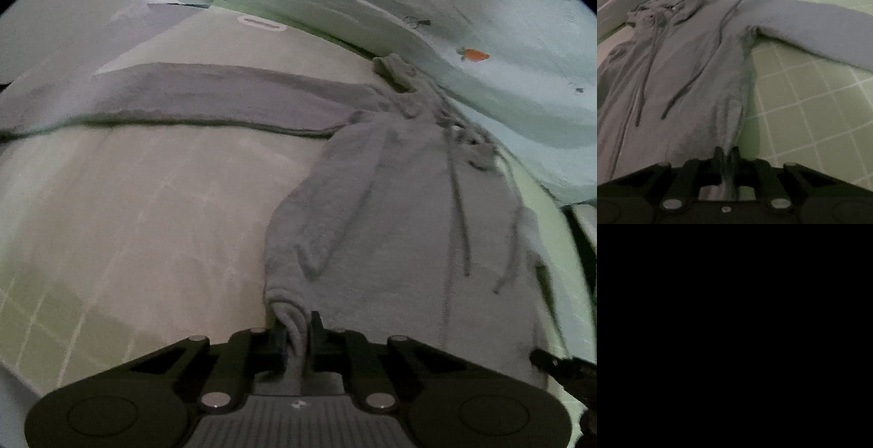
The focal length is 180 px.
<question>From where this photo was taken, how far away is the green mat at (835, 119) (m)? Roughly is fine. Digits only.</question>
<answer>0.16</answer>
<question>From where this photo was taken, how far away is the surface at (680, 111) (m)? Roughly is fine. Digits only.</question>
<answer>0.21</answer>
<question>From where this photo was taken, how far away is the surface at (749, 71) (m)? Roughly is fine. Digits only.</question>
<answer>0.22</answer>
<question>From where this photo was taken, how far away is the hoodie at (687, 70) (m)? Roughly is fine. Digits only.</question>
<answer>0.25</answer>
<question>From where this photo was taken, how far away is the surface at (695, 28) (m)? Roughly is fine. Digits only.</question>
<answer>0.30</answer>
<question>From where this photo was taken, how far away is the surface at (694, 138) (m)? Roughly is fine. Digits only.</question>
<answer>0.17</answer>
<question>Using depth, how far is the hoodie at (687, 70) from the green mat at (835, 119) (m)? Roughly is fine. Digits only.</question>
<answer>0.20</answer>
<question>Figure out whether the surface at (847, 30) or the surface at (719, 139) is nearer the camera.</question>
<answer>surface at (719, 139)</answer>
